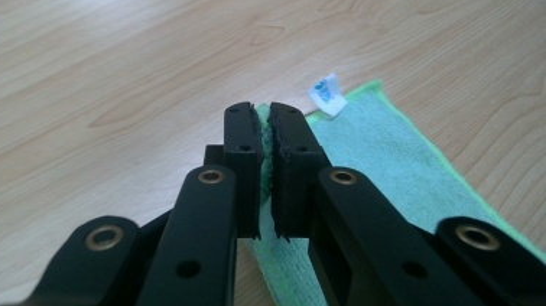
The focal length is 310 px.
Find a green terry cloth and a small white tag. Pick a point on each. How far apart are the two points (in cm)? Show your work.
Green terry cloth: at (373, 142), depth ~ 21.1 cm
Small white tag: at (325, 93), depth ~ 22.3 cm
Gap across the image ~ 4.5 cm
Depth gap = 22.3 - 21.1 = 1.2 cm
Distance = sqrt(gap across the image**2 + depth gap**2) = sqrt(4.5**2 + 1.2**2) = 4.7 cm
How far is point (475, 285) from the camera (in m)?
0.053
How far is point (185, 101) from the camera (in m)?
0.207
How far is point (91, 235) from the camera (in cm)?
6.2
